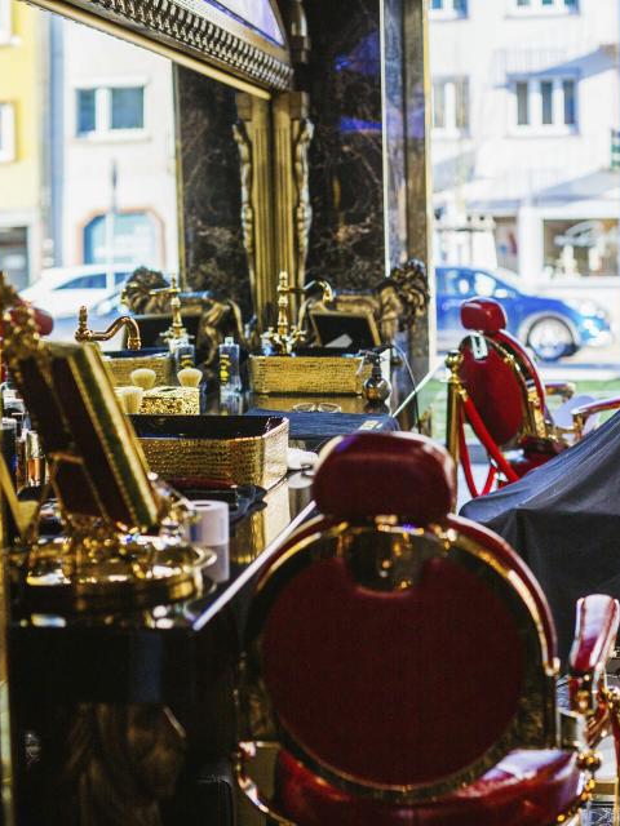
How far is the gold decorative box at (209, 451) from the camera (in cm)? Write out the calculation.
Endpoints: (140, 444), (289, 446)
Physical span ≈ 28.1 cm
Apparent span = √((289 - 140)² + (446 - 444)²) = 149 px
Focal length ≈ 1490 px
Depth = focal length × physical span / apparent span = 1490 × 28.1 / 149 = 281.0 cm
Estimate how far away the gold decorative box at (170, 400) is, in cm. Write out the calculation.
Endpoints: (140, 400), (200, 400)
Physical span ≈ 13.7 cm
Apparent span = 200 - 140 = 60 px
Depth = focal length × physical span / apparent span = 1490 × 13.7 / 60 = 340.2 cm
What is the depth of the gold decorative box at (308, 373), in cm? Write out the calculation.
Endpoints: (249, 375), (367, 375)
Physical span ≈ 35.3 cm
Apparent span = 367 - 249 = 118 px
Depth = focal length × physical span / apparent span = 1490 × 35.3 / 118 = 445.7 cm
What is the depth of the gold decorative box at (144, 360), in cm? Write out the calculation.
Endpoints: (107, 368), (175, 367)
Physical span ≈ 18.3 cm
Apparent span = √((175 - 107)² + (368 - 367)²) = 68 px
Depth = focal length × physical span / apparent span = 1490 × 18.3 / 68 = 401.0 cm
